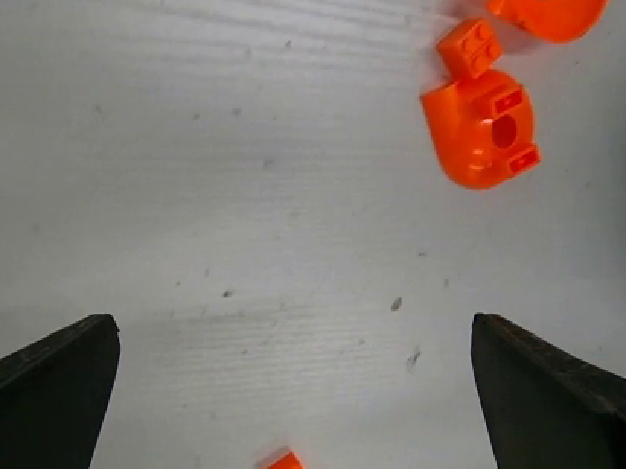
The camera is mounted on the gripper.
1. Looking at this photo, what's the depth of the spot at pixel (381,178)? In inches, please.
8.9 inches
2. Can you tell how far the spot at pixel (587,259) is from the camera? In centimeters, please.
27.7 centimeters
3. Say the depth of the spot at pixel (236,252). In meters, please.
0.210 meters
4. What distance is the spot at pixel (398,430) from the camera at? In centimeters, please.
25.2 centimeters
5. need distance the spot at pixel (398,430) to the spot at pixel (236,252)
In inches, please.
4.3 inches
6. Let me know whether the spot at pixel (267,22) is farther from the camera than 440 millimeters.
No
